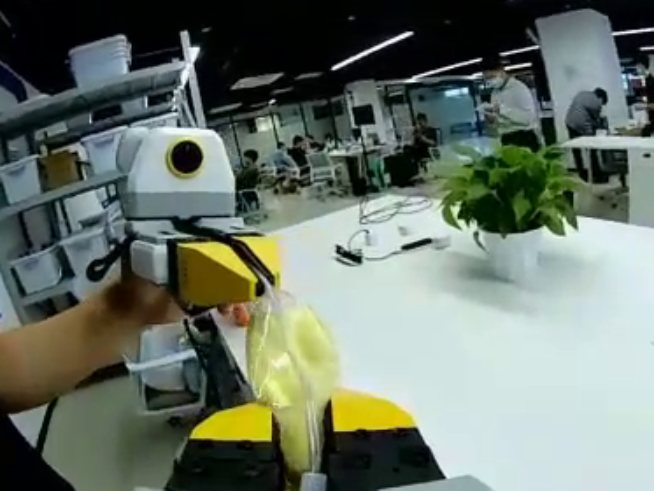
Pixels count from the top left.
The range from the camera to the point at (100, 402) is 1.77m.
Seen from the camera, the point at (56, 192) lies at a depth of 1.67m.
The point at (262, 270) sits 0.14m from the camera.
